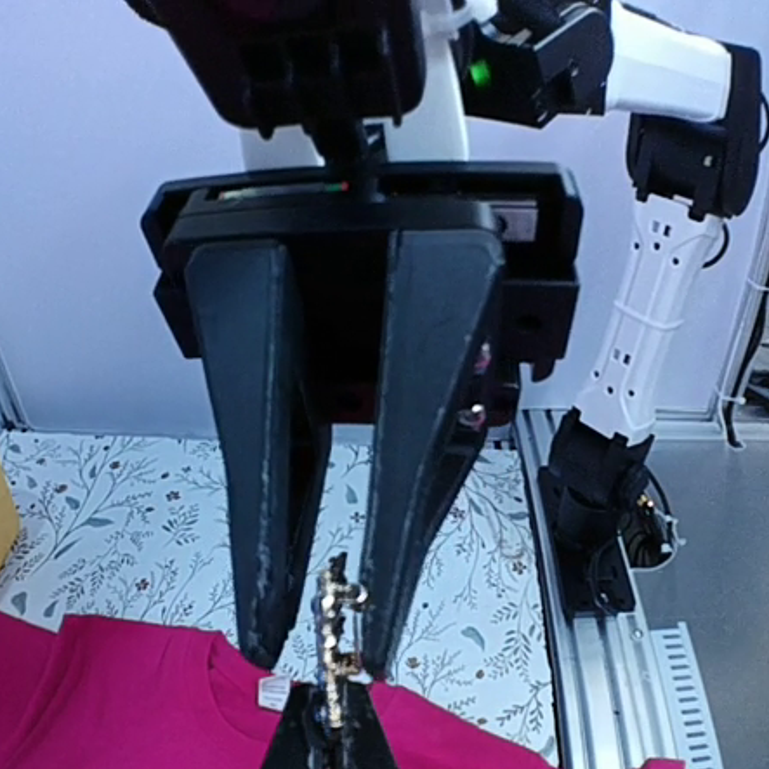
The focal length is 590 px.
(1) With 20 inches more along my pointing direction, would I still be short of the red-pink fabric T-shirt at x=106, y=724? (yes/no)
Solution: no
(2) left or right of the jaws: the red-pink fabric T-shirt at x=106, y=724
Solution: Left for the red-pink fabric T-shirt at x=106, y=724.
